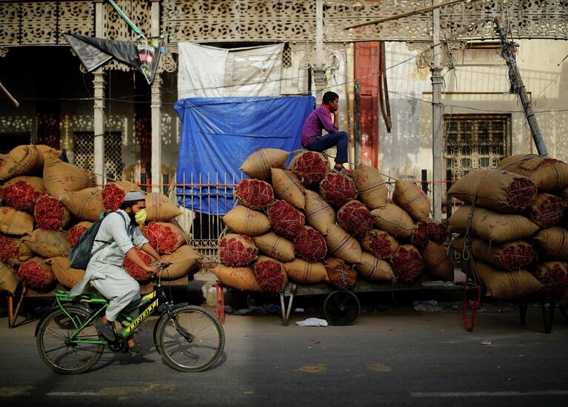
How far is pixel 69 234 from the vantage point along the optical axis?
7281mm

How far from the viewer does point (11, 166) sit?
24.0ft

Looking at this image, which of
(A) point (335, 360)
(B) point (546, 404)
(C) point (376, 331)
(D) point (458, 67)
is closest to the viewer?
(B) point (546, 404)

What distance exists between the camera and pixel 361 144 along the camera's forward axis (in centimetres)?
1493

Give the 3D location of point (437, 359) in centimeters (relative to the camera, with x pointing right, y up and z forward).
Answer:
(154, -157, 556)

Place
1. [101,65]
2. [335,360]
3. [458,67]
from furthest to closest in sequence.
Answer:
[458,67]
[101,65]
[335,360]

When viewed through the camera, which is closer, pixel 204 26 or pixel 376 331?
pixel 376 331

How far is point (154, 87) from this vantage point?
11859 mm

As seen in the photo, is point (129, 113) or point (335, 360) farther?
point (129, 113)

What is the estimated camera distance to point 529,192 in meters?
6.53

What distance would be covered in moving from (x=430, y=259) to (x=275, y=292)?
2107 mm

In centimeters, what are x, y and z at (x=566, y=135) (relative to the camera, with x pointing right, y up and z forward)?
(792, 191, 1544)

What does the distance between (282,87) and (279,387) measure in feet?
35.5

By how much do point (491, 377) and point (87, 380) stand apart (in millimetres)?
3595

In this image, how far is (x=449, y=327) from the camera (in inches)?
284

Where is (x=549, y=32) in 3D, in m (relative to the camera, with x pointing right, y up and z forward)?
(5.58, 3.59, 11.57)

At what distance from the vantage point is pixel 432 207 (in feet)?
36.2

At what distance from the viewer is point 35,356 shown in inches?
224

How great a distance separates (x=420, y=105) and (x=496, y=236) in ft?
30.1

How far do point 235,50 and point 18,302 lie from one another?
7020 mm

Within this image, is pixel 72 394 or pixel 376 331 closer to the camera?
pixel 72 394

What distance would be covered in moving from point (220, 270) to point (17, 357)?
2.50 m

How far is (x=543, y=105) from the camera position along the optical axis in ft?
50.4
